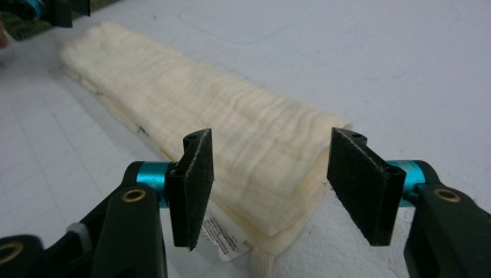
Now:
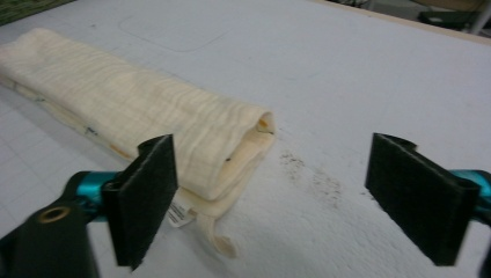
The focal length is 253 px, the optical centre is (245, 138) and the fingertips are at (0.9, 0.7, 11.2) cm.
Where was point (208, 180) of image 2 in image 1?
[271, 213]
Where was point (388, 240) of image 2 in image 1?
out of view
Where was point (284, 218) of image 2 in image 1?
[363, 266]
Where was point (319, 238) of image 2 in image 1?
out of view
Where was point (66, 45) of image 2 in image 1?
[127, 38]
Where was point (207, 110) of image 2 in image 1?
[271, 117]
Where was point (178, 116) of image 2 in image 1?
[236, 122]
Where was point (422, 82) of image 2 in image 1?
out of view
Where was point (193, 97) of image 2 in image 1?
[254, 99]
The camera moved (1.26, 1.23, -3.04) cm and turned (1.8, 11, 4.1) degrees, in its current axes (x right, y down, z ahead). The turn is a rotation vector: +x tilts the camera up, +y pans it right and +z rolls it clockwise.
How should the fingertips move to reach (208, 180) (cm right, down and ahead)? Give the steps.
Same point in image 1: (271, 213)
Lens distortion: small
Without the rotation = (271, 213) rotated by (-1.8, -11, -4.1) degrees = (228, 221)
Disparity in y = 221 - 180 = 41 px
Pixels from centre = 221 - 138 = 83 px
Depth = (focal length * move down - pixels from centre * move ahead) / disparity = (253 * 1.23 - 83 * (-3.04)) / 41 = (311.19 - (-252.32)) / 41 = 563.51 / 41 = 13.7 cm
Right of the camera = (x - centre x) * depth / focal length = (208 - 245) * 13.7 / 253 = -2.0 cm
Down from the camera = (y - centre y) * depth / focal length = (180 - 138) * 13.7 / 253 = 2.3 cm
From the fingertips = (right, down, depth) - fingertips = (-2.0, 2.3, 13.7) - (0.9, 0.7, 11.2) = (-2.9, 1.6, 2.5) cm
Between the fingers? no
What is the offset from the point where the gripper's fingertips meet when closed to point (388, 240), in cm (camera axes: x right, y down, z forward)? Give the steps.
Same point in image 1: out of view, so can't triangulate
Estimated depth: about 14.6 cm
Right of the camera = (x - centre x) * depth / focal length = (388 - 245) * 14.6 / 253 = 8.3 cm
Down from the camera = (y - centre y) * depth / focal length = (240 - 138) * 14.6 / 253 = 5.9 cm
From the fingertips = (right, down, depth) - fingertips = (8.3, 5.9, 14.6) - (0.9, 0.7, 11.2) = (7.4, 5.2, 3.4) cm
Between the fingers? no
